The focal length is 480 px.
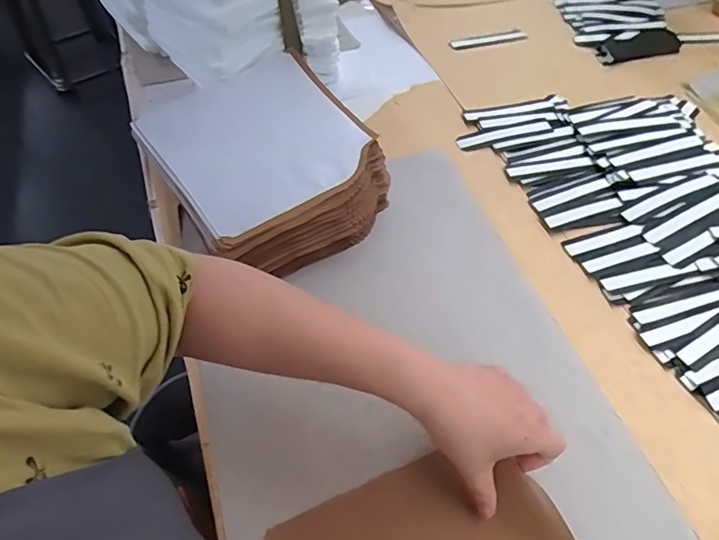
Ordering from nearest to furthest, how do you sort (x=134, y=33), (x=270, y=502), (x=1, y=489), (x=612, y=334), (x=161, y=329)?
(x=1, y=489) < (x=161, y=329) < (x=270, y=502) < (x=612, y=334) < (x=134, y=33)

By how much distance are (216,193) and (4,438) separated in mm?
383

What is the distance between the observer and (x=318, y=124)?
57.0cm

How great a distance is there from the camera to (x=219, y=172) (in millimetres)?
556

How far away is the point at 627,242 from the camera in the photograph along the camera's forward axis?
1.892 feet

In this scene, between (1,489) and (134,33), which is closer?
(1,489)

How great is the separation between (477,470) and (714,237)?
434 mm

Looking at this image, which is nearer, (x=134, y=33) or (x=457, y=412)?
(x=457, y=412)

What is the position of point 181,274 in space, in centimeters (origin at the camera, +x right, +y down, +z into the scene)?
(-12.6, 0.3, 34.3)

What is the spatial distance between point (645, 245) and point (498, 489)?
35.6 centimetres

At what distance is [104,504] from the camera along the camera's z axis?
25.2cm

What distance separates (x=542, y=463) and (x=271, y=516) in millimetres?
226

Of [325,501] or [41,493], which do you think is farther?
[325,501]

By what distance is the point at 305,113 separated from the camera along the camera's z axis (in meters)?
0.576

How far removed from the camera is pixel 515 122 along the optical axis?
2.314ft

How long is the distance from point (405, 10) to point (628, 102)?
1.386 ft

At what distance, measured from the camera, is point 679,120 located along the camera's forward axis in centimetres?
71.0

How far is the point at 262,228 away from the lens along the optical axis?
0.475m

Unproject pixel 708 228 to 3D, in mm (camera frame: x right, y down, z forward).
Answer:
(419, -49, 580)

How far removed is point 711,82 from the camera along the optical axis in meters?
0.780

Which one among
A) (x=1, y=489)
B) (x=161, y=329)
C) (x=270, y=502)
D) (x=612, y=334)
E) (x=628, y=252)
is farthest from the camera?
(x=628, y=252)

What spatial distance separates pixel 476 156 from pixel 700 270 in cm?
30.3

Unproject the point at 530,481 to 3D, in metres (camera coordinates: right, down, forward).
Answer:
(0.139, 0.173, 0.394)
